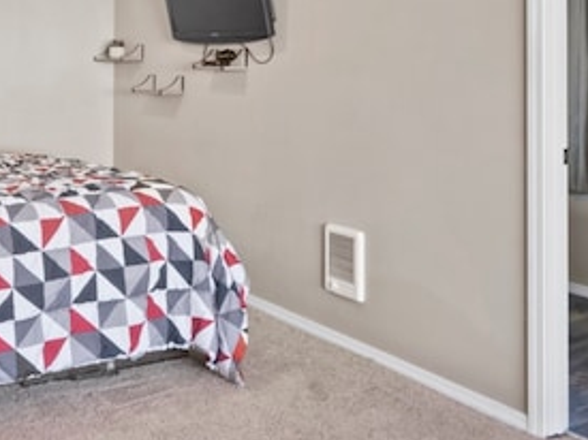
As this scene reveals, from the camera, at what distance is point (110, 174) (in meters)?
3.63

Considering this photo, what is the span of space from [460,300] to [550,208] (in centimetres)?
54

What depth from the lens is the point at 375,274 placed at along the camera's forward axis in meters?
3.58

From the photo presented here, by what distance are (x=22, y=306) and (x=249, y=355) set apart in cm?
109

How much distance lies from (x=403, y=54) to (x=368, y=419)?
1.41 meters

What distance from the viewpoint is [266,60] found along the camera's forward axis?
4.04m

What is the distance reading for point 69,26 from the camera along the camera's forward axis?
5.08m

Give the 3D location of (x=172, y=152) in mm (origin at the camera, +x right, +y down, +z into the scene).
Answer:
(-727, -401, 4840)

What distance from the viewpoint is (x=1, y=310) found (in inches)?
110

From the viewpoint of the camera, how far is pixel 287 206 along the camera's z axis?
13.2ft

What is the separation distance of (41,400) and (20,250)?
58 cm

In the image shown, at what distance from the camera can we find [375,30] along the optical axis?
3455mm

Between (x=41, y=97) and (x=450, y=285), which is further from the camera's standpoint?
(x=41, y=97)

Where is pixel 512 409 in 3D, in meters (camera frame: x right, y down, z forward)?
(0.75, 0.65, 3.08)

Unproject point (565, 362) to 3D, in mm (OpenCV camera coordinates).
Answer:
(905, 472, 3005)

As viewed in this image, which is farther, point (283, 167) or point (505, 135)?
point (283, 167)

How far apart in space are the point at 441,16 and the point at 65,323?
1817 millimetres

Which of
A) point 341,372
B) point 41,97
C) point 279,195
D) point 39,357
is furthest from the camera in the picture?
point 41,97

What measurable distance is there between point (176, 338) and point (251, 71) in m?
1.57

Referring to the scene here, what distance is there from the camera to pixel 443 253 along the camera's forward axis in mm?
3299

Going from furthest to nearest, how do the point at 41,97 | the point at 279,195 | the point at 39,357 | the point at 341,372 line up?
the point at 41,97 > the point at 279,195 > the point at 341,372 > the point at 39,357

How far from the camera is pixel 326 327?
12.7ft

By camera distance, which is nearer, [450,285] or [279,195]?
[450,285]
